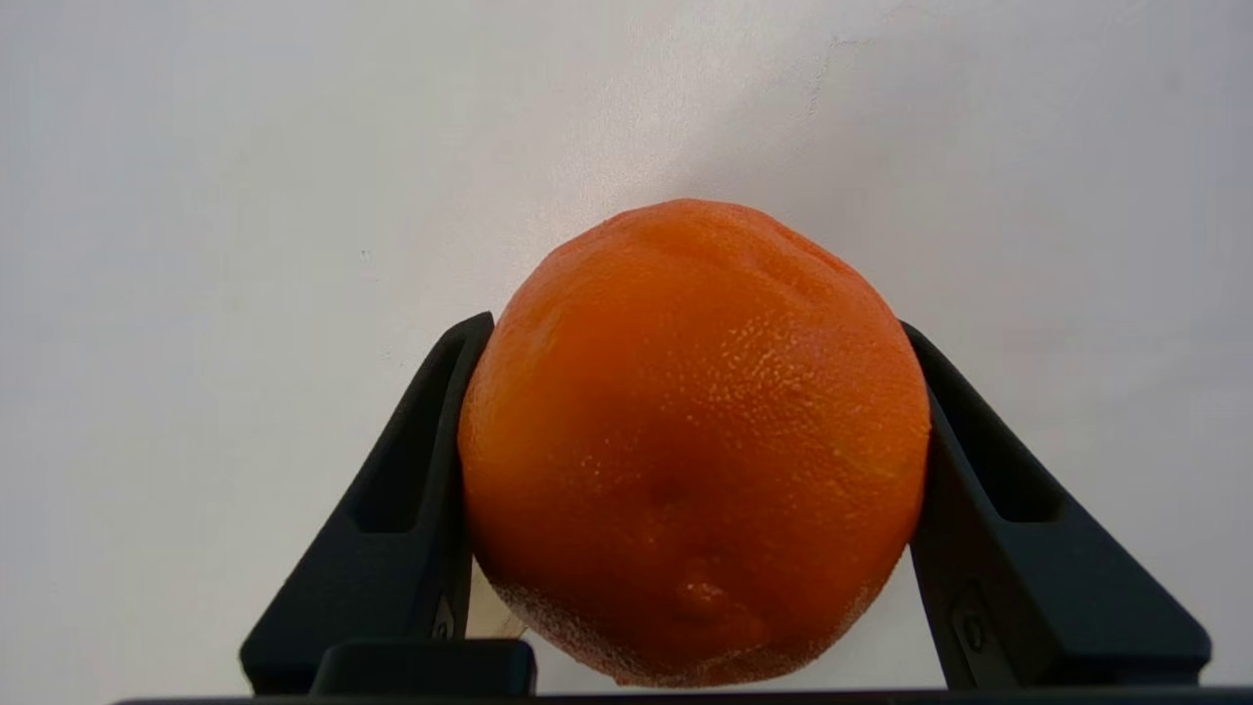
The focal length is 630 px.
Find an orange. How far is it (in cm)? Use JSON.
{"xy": [698, 419], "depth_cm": 7.1}
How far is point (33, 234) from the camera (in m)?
0.154
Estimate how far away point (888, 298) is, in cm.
15.0
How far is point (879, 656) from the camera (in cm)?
16.7
